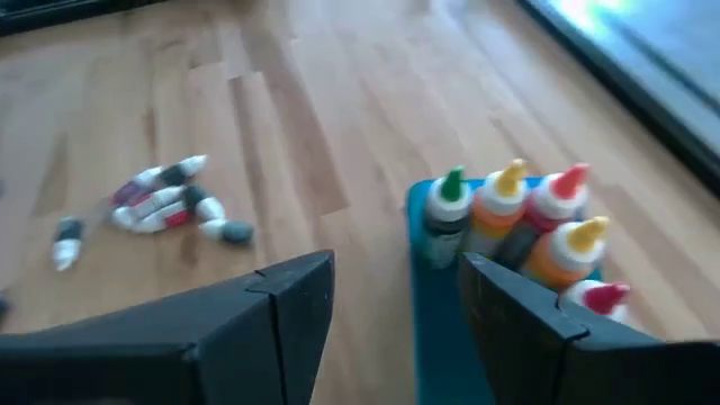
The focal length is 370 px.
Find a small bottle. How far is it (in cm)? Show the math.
Pixel: (448, 200)
Opposite edges: (423, 213), (467, 221)
Size in pixels = √((467 - 423)² + (221 - 213)²) = 45 px
Actual size ≈ 3.0 cm
Distance from the camera = focal length · actual size / size in pixels = 370 · 3.0 / 45 = 24.7 cm
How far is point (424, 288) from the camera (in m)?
0.308
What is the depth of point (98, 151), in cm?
40.5
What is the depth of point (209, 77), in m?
0.463
